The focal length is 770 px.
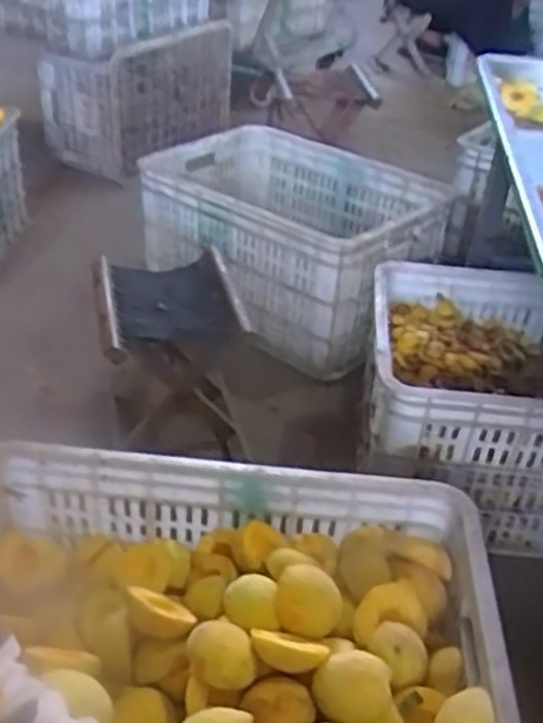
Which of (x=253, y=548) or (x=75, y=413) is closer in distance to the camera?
(x=253, y=548)

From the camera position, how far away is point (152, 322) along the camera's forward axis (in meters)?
1.112

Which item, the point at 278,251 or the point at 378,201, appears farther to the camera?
the point at 378,201

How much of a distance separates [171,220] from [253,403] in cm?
41.2

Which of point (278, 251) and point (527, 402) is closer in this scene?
point (527, 402)

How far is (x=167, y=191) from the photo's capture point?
1.493 meters

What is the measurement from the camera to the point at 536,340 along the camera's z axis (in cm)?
126.4

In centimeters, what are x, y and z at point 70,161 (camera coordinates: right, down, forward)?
(-54.5, -53.4, 211.3)

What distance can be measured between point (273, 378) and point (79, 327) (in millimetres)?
426

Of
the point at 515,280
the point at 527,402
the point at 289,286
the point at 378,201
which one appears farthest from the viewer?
the point at 378,201

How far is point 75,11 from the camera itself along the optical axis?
5.539 ft

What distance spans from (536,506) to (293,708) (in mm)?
569

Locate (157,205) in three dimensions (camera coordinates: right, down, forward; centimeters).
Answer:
(-22.4, -30.1, 152.7)

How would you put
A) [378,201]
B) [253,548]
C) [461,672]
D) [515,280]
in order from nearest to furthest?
1. [461,672]
2. [253,548]
3. [515,280]
4. [378,201]

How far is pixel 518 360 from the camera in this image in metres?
1.226

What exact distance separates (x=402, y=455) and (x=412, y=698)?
417 mm

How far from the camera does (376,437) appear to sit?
3.473 ft

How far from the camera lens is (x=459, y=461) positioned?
41.08 inches

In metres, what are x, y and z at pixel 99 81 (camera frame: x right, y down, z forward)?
(-0.416, -0.667, 1.907)

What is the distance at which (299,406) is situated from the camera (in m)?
1.389

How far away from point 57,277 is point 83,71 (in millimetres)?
566

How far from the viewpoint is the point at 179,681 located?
0.686 metres

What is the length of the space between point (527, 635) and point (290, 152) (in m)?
1.067
